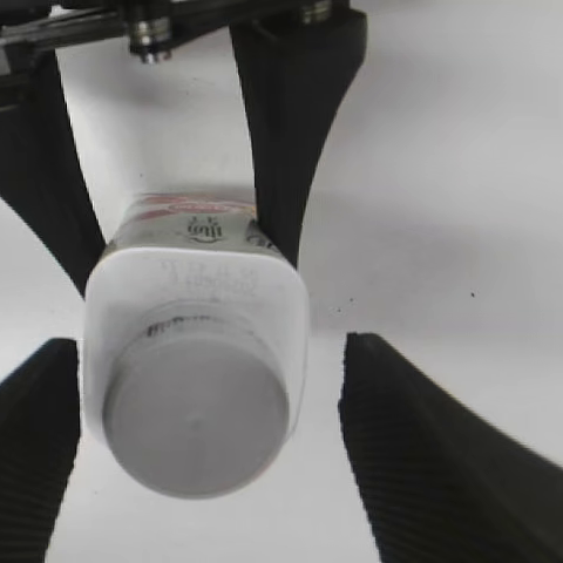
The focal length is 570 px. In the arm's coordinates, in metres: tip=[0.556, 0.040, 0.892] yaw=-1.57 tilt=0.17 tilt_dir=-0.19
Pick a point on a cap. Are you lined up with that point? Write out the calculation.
Cap: pixel (194, 422)
Where the gripper would land: (214, 380)
Error right in the picture: about -0.005 m
Error up in the picture: about -0.005 m
Picture right, in the arm's axes = (cos(yaw), sin(yaw)) = (cos(-1.57), sin(-1.57)) = (0.001, -1.000)
Picture up, in the arm's axes = (-sin(yaw), cos(yaw)) = (1.000, 0.001)
Move = error right * picture right + error up * picture up = -0.005 * (0.001, -1.000) + (-0.005) * (1.000, 0.001) = (-0.005, 0.005) m
Target = tip + move = (0.556, 0.040) + (-0.005, 0.005) = (0.551, 0.045) m
Distance to move = sqrt((-0.005)^2 + 0.005^2) = 0.007 m
Lined up (within 0.02 m)? 0.007 < 0.02, so yes
